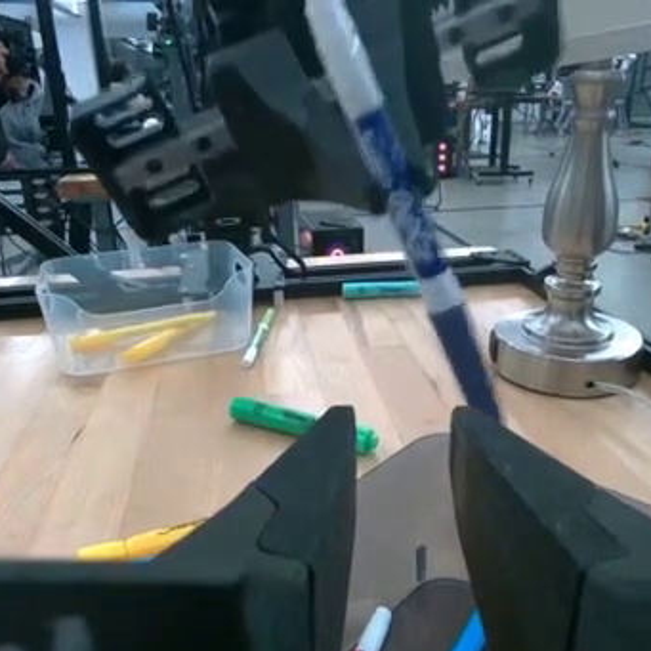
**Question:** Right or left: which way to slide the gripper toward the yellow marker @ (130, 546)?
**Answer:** left

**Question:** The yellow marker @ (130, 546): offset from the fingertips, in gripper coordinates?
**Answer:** 124 mm left; 163 mm down; 180 mm forward

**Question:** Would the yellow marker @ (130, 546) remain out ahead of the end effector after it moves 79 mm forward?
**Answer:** yes

